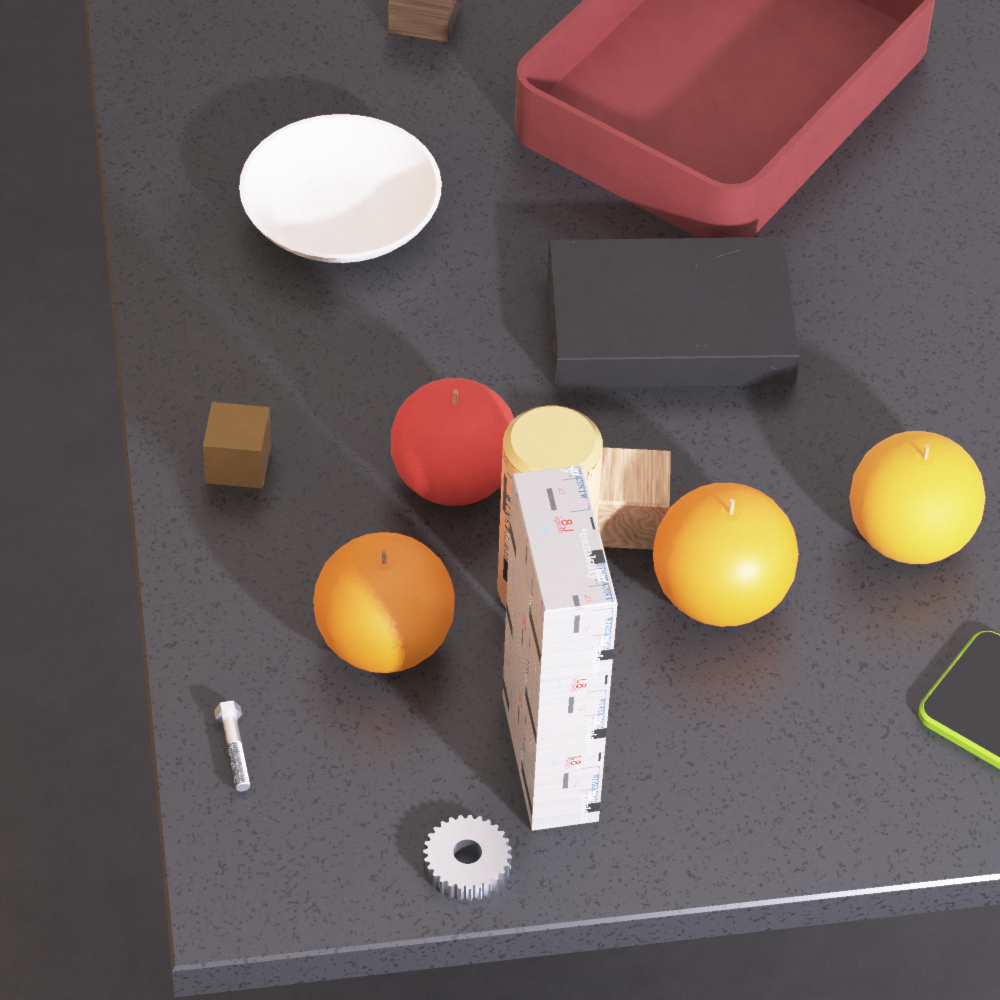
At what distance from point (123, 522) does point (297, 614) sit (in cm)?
127.2

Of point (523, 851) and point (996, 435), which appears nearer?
point (523, 851)

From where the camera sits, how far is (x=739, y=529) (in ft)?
5.68

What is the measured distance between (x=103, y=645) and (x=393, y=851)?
1292 millimetres

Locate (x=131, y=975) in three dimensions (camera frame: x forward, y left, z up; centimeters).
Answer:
(271.5, 31.4, -40.6)

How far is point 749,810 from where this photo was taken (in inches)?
67.03

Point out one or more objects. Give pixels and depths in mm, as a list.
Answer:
- cube [237,445]: 1811 mm
- gear [463,874]: 1659 mm

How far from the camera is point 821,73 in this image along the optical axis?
81.10 inches

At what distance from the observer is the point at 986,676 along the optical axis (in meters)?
1.75

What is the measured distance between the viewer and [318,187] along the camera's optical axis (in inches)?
78.06

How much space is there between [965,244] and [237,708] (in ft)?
1.85

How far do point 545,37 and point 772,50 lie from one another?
0.16 m

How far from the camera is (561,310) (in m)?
1.89

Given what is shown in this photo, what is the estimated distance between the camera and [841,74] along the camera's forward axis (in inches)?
81.09

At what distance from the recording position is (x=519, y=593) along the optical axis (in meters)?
1.62

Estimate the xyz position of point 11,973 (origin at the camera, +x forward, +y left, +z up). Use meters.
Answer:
(2.714, 0.416, -0.404)

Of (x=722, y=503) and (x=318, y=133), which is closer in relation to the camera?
(x=722, y=503)

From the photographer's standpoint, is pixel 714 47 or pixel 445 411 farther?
pixel 714 47
